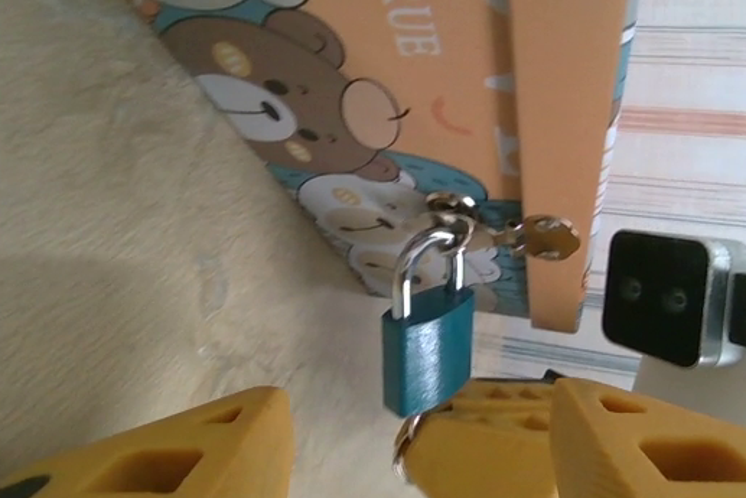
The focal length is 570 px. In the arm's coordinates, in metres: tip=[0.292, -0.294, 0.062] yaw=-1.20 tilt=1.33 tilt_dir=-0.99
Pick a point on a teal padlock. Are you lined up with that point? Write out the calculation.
Teal padlock: at (427, 357)
Going straight down, the gripper lands at: (172, 373)
Offset right in the image ≈ 0.027 m
Offset up in the image ≈ -0.005 m, after correcting for the viewing angle (in raw pixels, the point is above the landing spot)
Image right, in the arm's axes = (cos(yaw), sin(yaw)) = (cos(-1.20), sin(-1.20)) = (0.362, -0.932)
Image up, in the arm's axes = (-sin(yaw), cos(yaw)) = (0.932, 0.362)
Move = offset right × image right + offset up × image up = 0.027 × (0.362, -0.932) + (-0.005) × (0.932, 0.362) = (0.005, -0.027) m
Goal = tip + move = (0.292, -0.294) + (0.005, -0.027) = (0.297, -0.321) m
Distance to move = √(0.005² + (-0.027)²) = 0.027 m
Lined up (within 0.02 m)? 0.027 ≥ 0.02, so no
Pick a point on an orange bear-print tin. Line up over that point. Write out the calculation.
Orange bear-print tin: at (390, 32)
Going straight down, the gripper lands at: (172, 373)
Offset right in the image ≈ 0.006 m
Offset up in the image ≈ 0.061 m
Image right, in the arm's axes = (cos(yaw), sin(yaw)) = (cos(-1.20), sin(-1.20)) = (0.362, -0.932)
Image up, in the arm's axes = (-sin(yaw), cos(yaw)) = (0.932, 0.362)
Move = offset right × image right + offset up × image up = 0.006 × (0.362, -0.932) + 0.061 × (0.932, 0.362) = (0.059, 0.016) m
Goal = tip + move = (0.292, -0.294) + (0.059, 0.016) = (0.351, -0.278) m
Distance to move = √(0.059² + 0.016²) = 0.061 m
Lined up before the move (within 0.02 m)? 0.061 ≥ 0.02, so no
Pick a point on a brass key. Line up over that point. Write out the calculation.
Brass key: at (547, 237)
Going straight down, the gripper lands at: (172, 373)
Offset right in the image ≈ 0.045 m
Offset up in the image ≈ 0.018 m
Image right, in the arm's axes = (cos(yaw), sin(yaw)) = (cos(-1.20), sin(-1.20)) = (0.362, -0.932)
Image up, in the arm's axes = (-sin(yaw), cos(yaw)) = (0.932, 0.362)
Move = offset right × image right + offset up × image up = 0.045 × (0.362, -0.932) + 0.018 × (0.932, 0.362) = (0.033, -0.035) m
Goal = tip + move = (0.292, -0.294) + (0.033, -0.035) = (0.325, -0.329) m
Distance to move = √(0.033² + (-0.035)²) = 0.048 m
Lined up before the move (within 0.02 m)? 0.048 ≥ 0.02, so no
